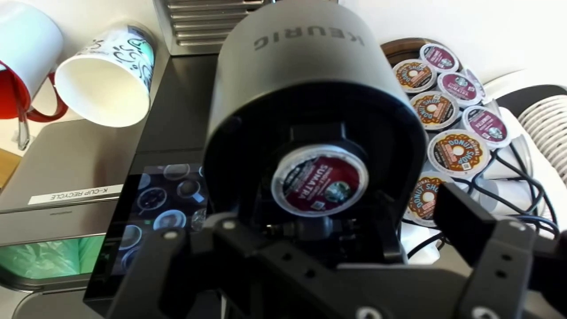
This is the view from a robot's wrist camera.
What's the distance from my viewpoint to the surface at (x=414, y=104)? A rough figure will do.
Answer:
14 inches
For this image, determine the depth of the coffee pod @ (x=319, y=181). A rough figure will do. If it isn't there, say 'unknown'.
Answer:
7 inches
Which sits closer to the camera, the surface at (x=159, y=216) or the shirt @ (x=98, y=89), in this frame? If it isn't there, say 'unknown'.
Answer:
unknown
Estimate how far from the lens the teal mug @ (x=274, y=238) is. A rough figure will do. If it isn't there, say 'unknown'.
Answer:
unknown
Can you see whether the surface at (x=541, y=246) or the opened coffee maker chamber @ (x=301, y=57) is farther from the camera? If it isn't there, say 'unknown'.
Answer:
the opened coffee maker chamber @ (x=301, y=57)
